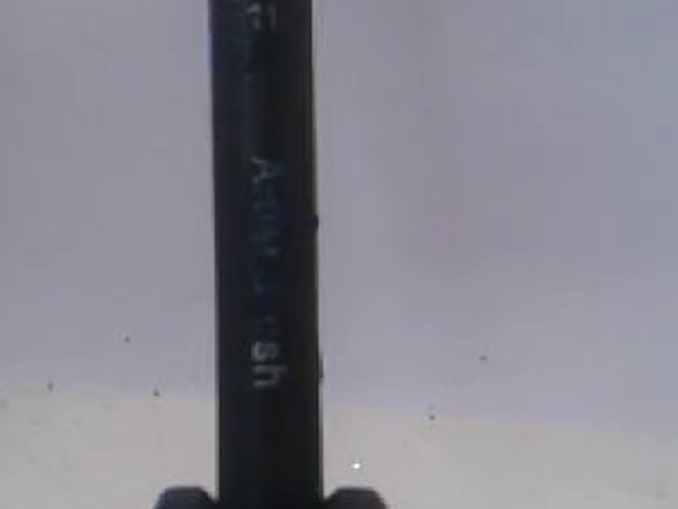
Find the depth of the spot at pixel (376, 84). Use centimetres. around 18.0 cm
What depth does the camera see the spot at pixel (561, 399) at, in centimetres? around 18.5 cm
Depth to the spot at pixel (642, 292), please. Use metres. around 0.185 m
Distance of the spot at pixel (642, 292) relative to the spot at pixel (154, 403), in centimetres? around 8.1 cm
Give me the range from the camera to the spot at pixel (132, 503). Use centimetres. around 18.1 cm
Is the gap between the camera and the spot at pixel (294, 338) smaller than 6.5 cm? no
